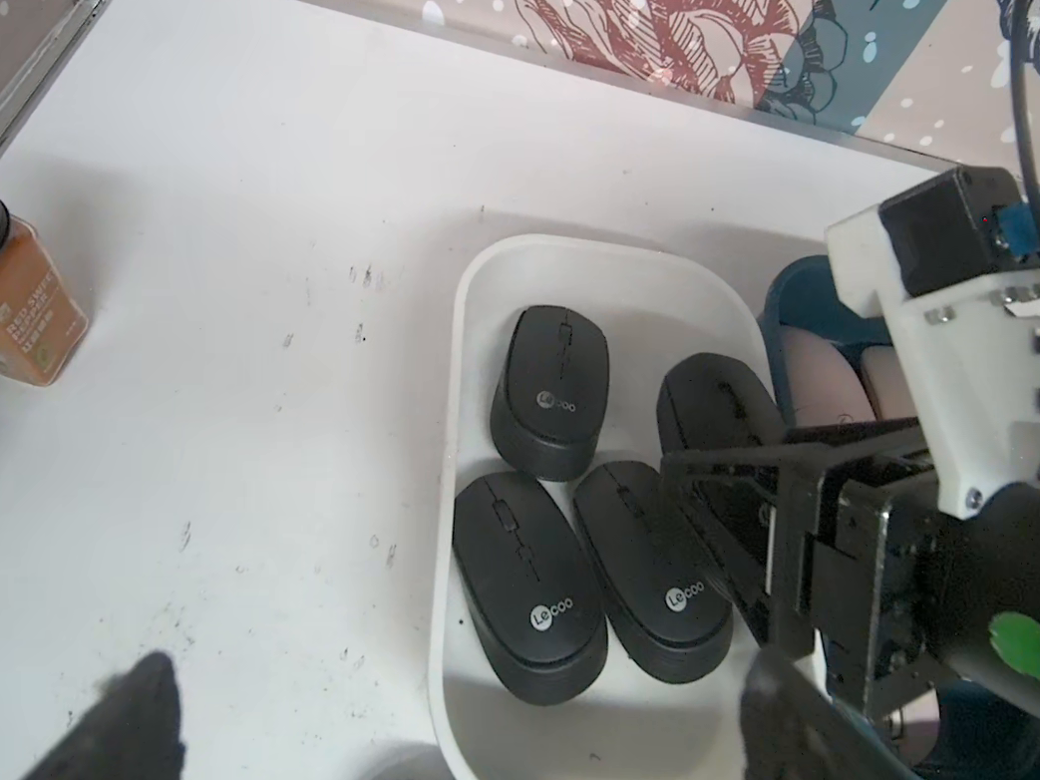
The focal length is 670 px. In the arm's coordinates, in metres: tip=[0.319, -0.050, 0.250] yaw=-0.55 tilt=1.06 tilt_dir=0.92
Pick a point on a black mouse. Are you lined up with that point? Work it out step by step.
Black mouse: at (530, 581)
Where the gripper would land, going straight down: (361, 740)
Gap right in the picture ~ 0.070 m
Gap up in the picture ~ 0.057 m
Picture right, in the arm's axes = (cos(yaw), sin(yaw)) = (cos(-0.55), sin(-0.55)) = (0.853, -0.523)
Picture up, in the arm's axes = (-sin(yaw), cos(yaw)) = (0.523, 0.853)
Move = gap right * picture right + gap up * picture up = 0.070 * (0.853, -0.523) + 0.057 * (0.523, 0.853) = (0.090, 0.012) m
Goal = tip + move = (0.319, -0.050) + (0.090, 0.012) = (0.409, -0.038) m
Distance to move = sqrt(0.090**2 + 0.012**2) = 0.091 m
Lined up (within 0.02 m)? 0.091 >= 0.02, so no
